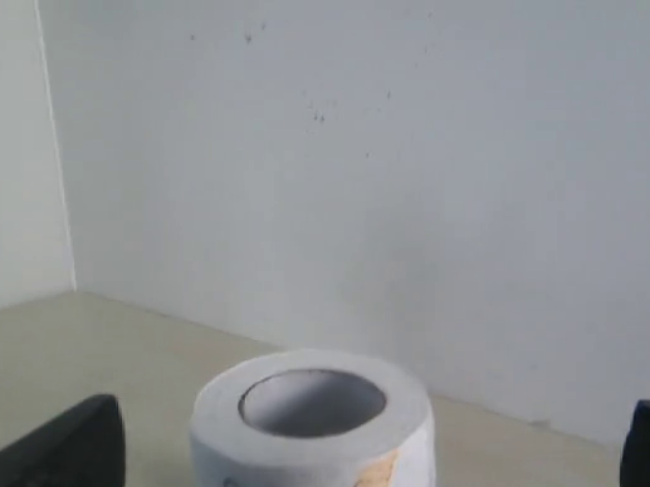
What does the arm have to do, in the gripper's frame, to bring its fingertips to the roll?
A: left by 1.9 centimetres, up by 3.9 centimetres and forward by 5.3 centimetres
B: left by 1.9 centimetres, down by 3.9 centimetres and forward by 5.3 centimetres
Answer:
B
